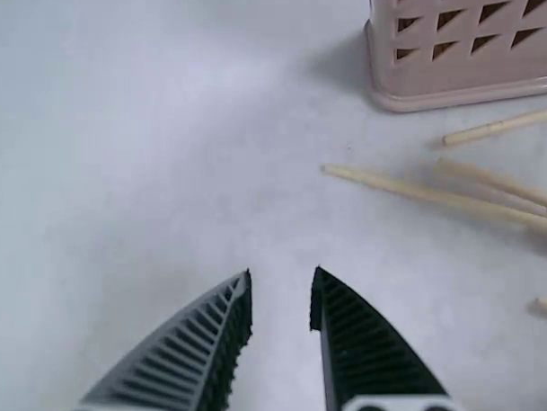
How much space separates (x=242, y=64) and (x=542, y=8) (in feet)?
0.477

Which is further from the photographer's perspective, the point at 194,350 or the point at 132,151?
the point at 132,151

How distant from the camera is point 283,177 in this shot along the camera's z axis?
0.662 feet

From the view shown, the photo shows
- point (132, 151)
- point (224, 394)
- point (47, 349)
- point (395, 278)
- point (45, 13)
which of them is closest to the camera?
point (224, 394)

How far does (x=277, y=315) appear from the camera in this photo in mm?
179

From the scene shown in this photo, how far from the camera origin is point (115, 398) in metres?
0.079

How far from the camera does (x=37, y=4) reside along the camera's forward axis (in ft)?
0.988

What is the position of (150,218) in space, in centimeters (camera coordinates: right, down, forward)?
(-6.4, 0.7, 21.2)

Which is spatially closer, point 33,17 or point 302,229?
point 302,229

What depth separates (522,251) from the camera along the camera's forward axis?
0.537 ft

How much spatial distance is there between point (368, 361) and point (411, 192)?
0.108 meters

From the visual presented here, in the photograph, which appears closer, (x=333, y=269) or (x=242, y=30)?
(x=333, y=269)

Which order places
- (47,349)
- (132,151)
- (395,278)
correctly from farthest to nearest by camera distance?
(132,151), (47,349), (395,278)

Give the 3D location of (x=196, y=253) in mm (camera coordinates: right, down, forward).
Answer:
(-38, 23, 199)

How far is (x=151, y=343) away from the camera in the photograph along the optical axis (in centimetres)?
9.5

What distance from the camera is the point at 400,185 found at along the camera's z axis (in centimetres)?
18.6

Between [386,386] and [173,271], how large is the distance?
136 millimetres

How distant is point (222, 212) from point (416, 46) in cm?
11.4

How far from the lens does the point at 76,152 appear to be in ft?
0.789

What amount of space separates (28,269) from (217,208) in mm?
110

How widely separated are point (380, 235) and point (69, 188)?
0.569ft

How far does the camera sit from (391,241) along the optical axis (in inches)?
7.00

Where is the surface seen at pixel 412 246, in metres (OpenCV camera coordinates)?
(0.060, 0.018, 0.175)
